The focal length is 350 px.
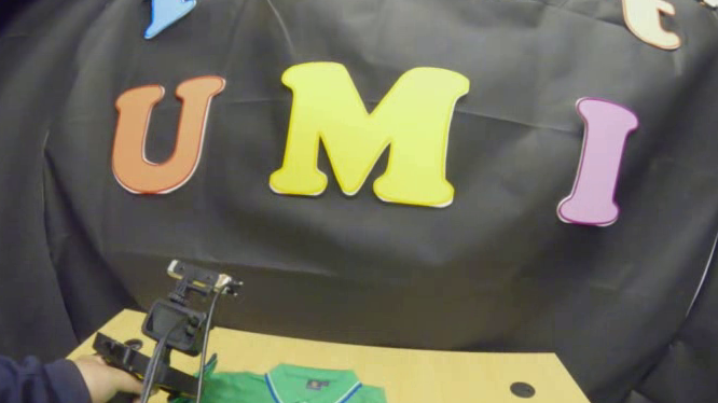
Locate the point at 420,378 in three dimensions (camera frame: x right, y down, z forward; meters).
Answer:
(0.112, 0.384, 0.578)

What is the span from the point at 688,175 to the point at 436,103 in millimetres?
626

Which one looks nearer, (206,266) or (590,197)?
(590,197)

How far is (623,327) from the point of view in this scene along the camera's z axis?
611 mm

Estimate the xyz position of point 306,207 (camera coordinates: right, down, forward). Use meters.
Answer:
(-0.101, 0.010, 0.670)

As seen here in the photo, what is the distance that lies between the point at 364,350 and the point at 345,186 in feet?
1.284

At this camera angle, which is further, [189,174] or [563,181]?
[189,174]

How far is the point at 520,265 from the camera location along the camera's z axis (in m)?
0.634

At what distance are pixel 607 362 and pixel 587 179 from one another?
1.826 ft

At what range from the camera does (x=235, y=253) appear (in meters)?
0.690

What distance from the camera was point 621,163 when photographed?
576mm

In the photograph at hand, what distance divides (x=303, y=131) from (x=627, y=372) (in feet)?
3.476

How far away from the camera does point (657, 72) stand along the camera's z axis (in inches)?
21.07

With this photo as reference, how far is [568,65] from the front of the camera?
0.584 meters

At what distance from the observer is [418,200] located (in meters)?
0.646

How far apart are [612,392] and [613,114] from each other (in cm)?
85.2

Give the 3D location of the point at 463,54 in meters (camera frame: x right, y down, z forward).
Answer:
(0.184, -0.345, 0.614)

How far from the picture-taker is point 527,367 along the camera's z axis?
23.69 inches

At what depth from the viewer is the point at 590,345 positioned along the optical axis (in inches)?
25.06

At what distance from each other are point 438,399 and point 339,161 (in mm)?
532
